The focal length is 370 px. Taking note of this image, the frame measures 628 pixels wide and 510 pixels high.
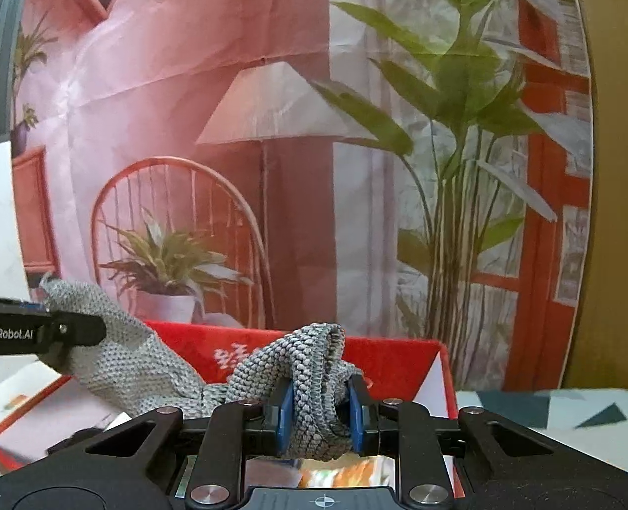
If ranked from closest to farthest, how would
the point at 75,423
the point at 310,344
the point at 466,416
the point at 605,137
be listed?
the point at 466,416 → the point at 310,344 → the point at 75,423 → the point at 605,137

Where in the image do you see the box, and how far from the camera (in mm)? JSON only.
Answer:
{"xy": [403, 363], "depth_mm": 296}

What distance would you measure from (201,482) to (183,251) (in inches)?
23.66

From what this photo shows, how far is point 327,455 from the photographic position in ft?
0.382

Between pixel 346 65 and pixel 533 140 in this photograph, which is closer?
pixel 533 140

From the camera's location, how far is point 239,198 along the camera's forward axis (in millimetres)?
571

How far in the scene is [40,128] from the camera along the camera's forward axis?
0.656 metres

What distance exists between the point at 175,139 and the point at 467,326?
55.2cm

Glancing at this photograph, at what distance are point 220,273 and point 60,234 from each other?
433mm

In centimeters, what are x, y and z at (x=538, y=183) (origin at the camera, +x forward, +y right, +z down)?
(44.7, 31.0, -10.9)

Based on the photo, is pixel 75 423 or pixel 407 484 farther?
pixel 75 423

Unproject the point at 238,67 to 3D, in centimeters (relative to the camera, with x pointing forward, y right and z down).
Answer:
(52.0, -11.7, -29.3)

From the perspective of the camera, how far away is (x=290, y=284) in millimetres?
588

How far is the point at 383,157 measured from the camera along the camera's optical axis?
1.648ft

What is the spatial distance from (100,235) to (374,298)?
54.4 centimetres

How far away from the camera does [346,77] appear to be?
1.596 feet

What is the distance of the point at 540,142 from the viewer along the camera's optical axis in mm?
432

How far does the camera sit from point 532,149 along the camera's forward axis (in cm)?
43.9
